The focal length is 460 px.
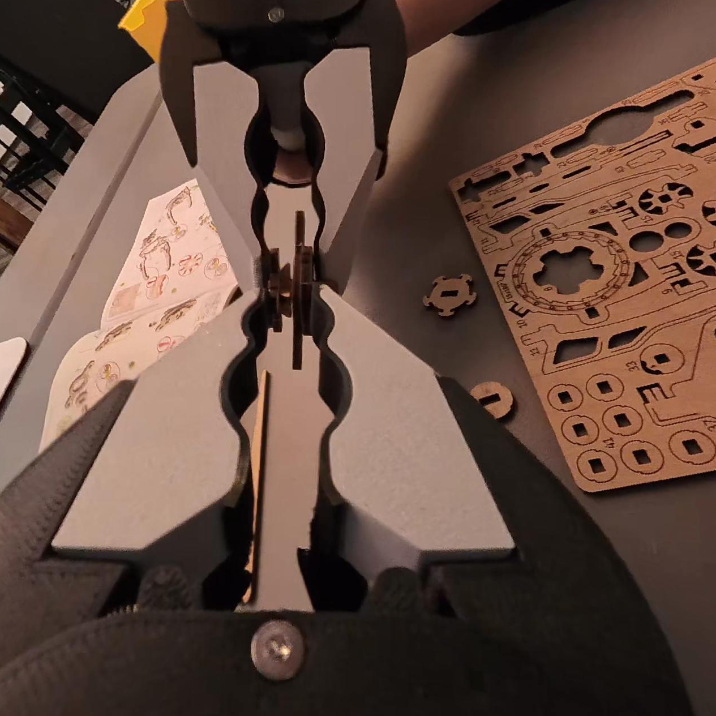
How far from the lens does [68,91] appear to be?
749mm

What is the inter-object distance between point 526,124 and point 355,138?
131mm

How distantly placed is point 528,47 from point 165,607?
0.334 m

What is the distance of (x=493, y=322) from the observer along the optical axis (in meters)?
0.198

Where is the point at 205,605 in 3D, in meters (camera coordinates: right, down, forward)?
(-0.063, 0.099, 0.183)

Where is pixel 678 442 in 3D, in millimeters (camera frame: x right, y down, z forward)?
(92, 24, 152)

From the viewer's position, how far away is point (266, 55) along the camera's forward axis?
0.172 metres

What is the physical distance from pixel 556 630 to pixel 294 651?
0.032 meters

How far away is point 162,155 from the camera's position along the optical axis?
0.455 meters

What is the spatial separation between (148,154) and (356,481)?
53.2 cm

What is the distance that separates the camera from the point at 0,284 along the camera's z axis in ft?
1.584

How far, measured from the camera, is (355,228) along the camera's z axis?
0.529ft

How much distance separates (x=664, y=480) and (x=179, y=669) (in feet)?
0.479

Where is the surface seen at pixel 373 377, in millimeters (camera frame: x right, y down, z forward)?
(2, 3, 97)

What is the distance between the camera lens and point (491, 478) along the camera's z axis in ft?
0.259

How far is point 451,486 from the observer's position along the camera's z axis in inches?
3.03

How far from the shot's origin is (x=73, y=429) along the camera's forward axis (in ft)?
0.256

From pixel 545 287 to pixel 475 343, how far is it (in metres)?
0.035
